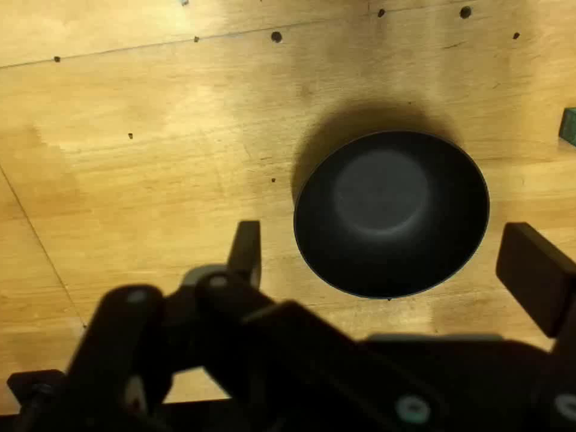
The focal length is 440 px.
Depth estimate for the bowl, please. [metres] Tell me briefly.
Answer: 0.445 m or so.
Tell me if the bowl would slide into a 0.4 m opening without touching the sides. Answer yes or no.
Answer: yes
